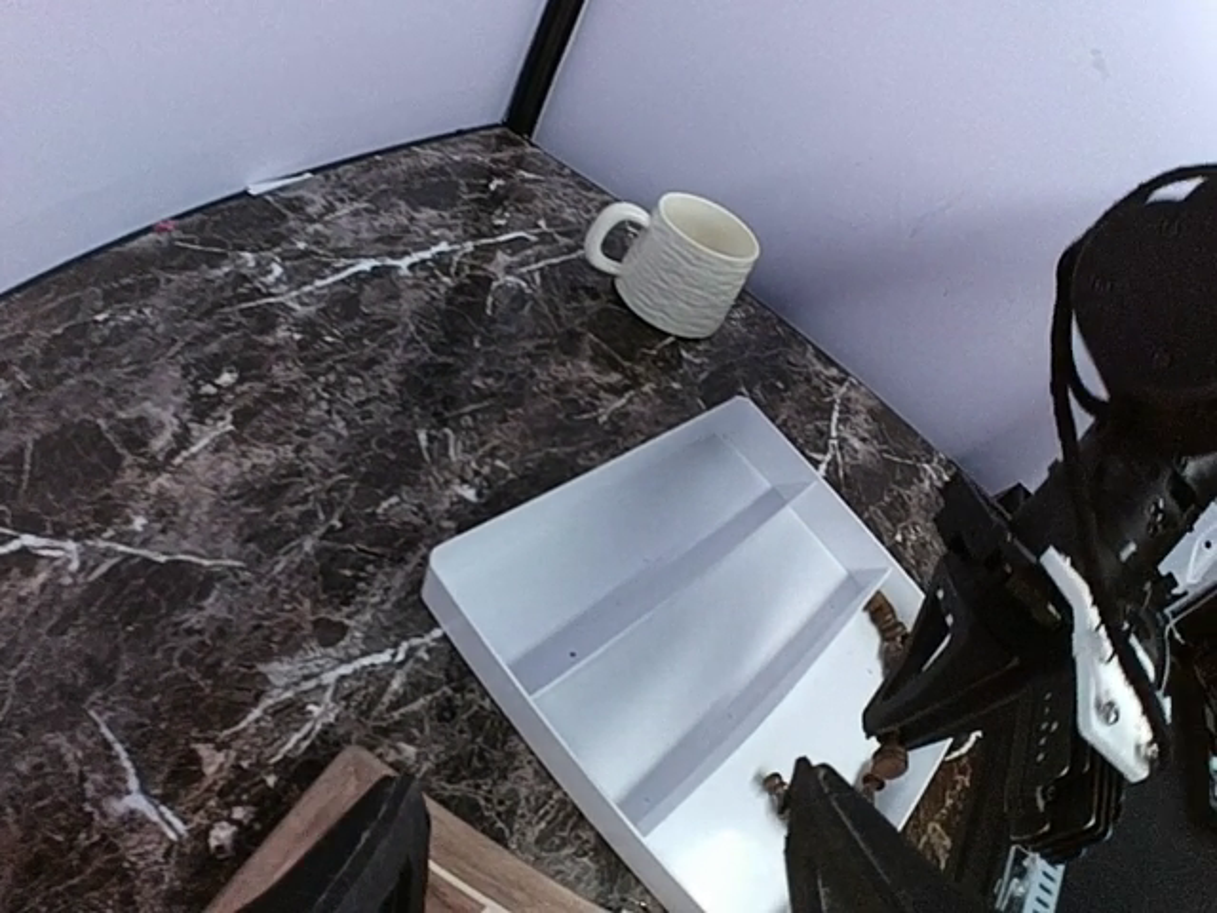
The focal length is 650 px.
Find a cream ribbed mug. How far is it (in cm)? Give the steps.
Location: (685, 263)
Opposite edges: (600, 214), (737, 296)
Apparent size = sqrt((737 - 600)^2 + (296 - 214)^2) = 160 px
Real size ≈ 12.7 cm
Distance from the camera = focal length * real size / apparent size = 650 * 12.7 / 160 = 51.6 cm
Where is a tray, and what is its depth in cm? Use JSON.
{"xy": [647, 588], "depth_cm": 36.6}
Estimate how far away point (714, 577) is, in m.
0.387
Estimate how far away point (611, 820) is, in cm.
25.5
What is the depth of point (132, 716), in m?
0.224
